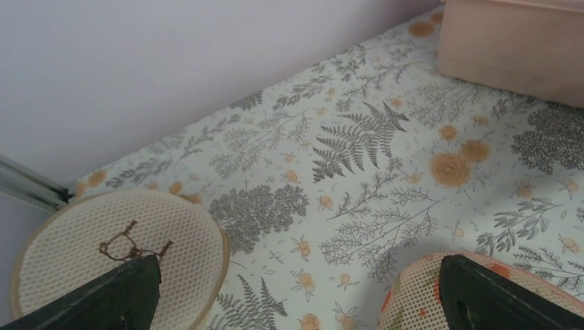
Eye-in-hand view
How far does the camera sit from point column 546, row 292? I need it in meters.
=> about 0.239 m
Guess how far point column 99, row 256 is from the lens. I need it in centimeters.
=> about 24.7 cm
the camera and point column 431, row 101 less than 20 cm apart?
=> no
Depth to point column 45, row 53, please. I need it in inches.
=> about 12.5 in
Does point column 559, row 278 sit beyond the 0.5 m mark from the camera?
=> no
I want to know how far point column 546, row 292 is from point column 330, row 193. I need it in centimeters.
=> about 21.6 cm
